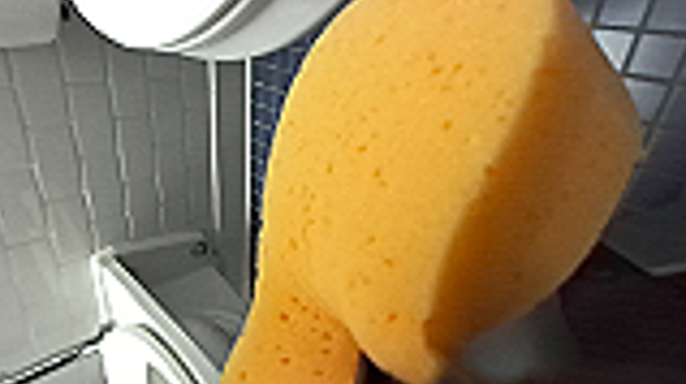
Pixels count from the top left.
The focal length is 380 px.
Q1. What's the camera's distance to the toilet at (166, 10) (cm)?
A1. 31.8 cm

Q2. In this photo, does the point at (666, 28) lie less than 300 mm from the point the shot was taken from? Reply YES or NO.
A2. NO

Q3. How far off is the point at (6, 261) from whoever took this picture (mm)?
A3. 748 mm

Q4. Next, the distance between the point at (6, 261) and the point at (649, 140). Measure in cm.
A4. 112.2 cm

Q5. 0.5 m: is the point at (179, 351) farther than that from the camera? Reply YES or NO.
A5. YES

